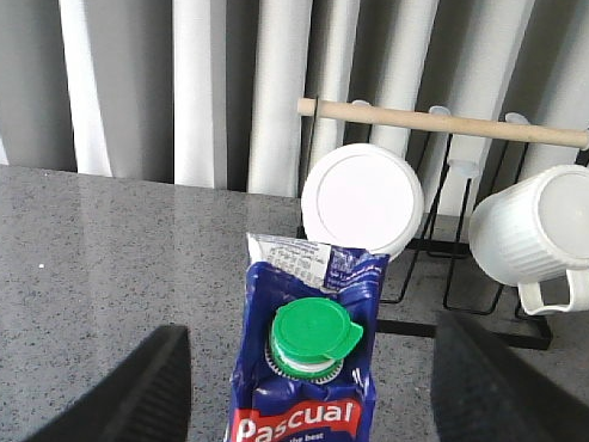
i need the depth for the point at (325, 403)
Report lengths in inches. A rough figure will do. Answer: about 9 in
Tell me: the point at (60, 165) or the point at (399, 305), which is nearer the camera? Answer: the point at (399, 305)
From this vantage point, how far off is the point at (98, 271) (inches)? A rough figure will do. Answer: about 21 in
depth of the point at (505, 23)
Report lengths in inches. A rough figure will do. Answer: about 21 in
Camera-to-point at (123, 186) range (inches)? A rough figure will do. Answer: about 26 in
